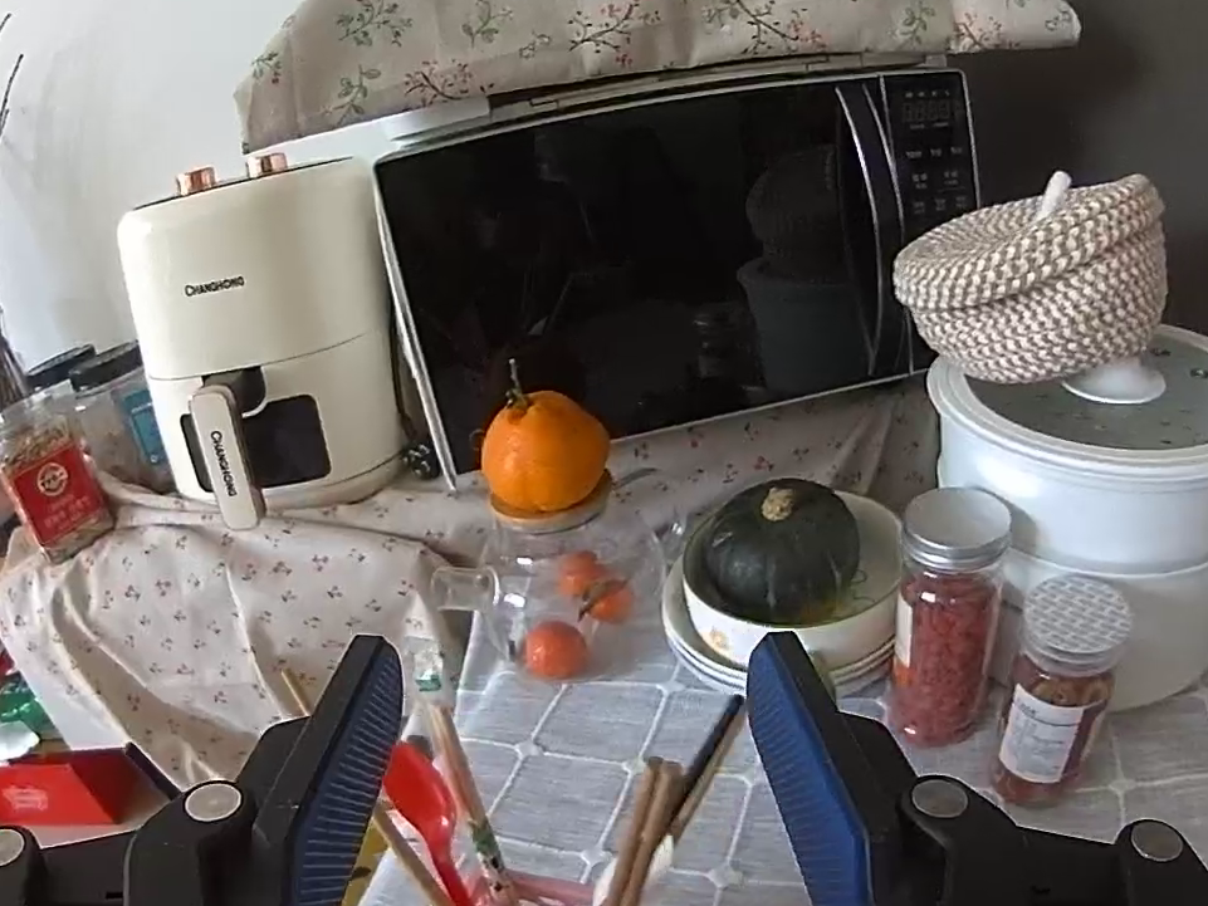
Between the pumpkin located at (x=778, y=553) and the microwave located at (x=660, y=251), the one more in the foreground is the pumpkin.
In reality, the pumpkin located at (x=778, y=553) is ten centimetres wide.
